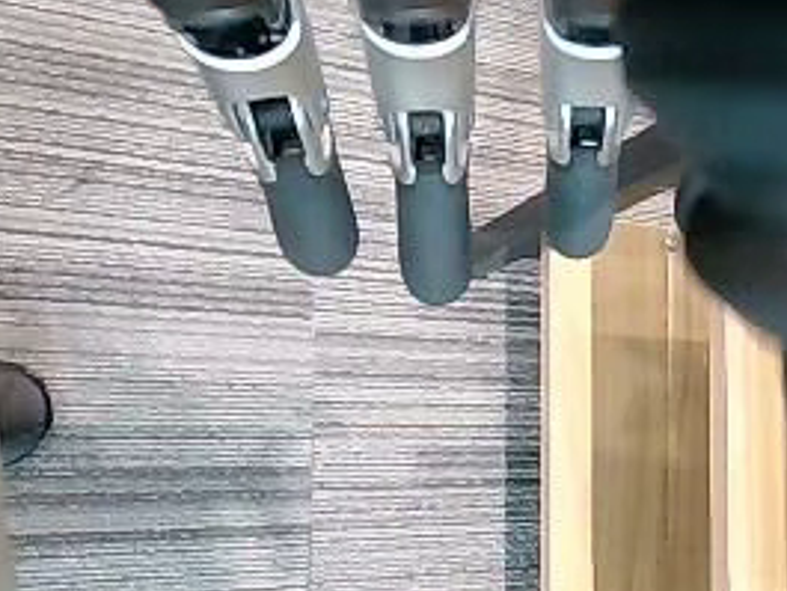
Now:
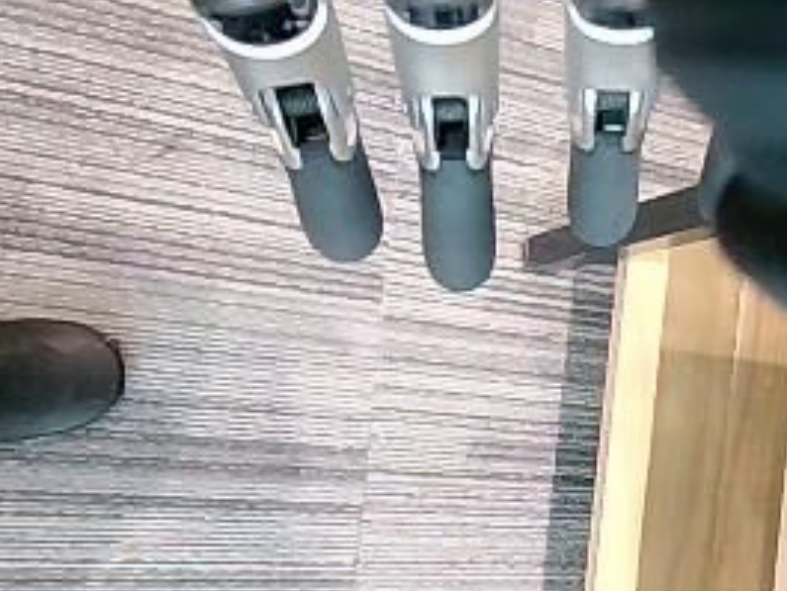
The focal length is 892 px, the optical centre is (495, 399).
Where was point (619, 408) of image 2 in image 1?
[558, 410]
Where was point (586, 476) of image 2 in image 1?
[535, 477]
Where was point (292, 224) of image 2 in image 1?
[214, 247]
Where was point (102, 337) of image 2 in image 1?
[27, 373]
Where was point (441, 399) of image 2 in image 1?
[382, 410]
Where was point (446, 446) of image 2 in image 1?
[392, 458]
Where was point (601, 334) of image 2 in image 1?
[536, 334]
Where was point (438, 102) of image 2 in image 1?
moved
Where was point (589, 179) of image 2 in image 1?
moved
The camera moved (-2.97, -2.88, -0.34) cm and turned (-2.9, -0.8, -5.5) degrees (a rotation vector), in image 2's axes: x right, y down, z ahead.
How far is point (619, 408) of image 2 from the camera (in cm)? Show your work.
In image 1: (558, 410)
Lens distortion: small
Corrected for the turn = (558, 410) rotated by (2.9, 0.8, 5.5) degrees = (571, 371)
Disparity in x = 571 - 619 = -48 px
Pixels from centre = 571 - 495 = 76 px
Depth = (focal length * move right - pixels from centre * move ahead) / disparity = (892 * (-2.97) - 76 * (-0.34)) / (-48) = (-2649.24 - (-25.84)) / (-48) = -2623.4 / (-48) = 54.7 cm
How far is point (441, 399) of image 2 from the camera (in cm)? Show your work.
In image 1: (382, 410)
Lens distortion: small
Corrected for the turn = (382, 410) rotated by (2.9, 0.8, 5.5) degrees = (396, 355)
Disparity in x = 396 - 441 = -45 px
Pixels from centre = 396 - 495 = -99 px
Depth = (focal length * move right - pixels from centre * move ahead) / disparity = (892 * (-2.97) - (-99) * (-0.34)) / (-45) = (-2649.24 - 33.66) / (-45) = -2682.9 / (-45) = 59.6 cm
